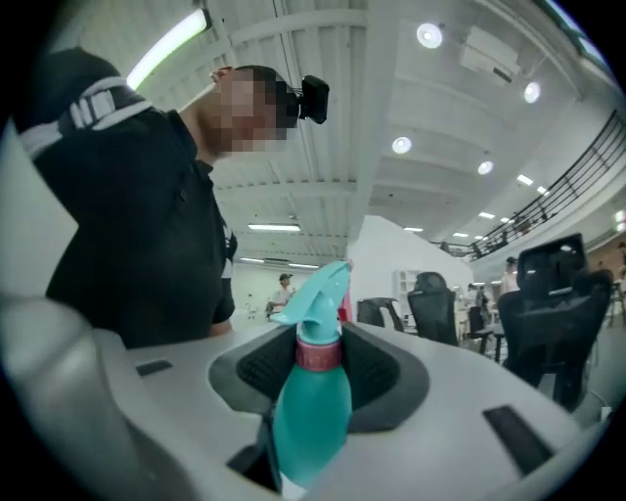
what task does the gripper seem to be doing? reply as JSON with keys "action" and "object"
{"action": "grasping", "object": "teal spray bottle"}
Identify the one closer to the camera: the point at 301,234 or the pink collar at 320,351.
The pink collar at 320,351
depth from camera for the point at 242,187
~2.42 metres
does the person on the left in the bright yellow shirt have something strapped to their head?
The shirt is black, not yellow, but yes, there's a dark device mounted at their forehead.
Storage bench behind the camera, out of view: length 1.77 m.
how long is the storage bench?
1.77 m
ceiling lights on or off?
on
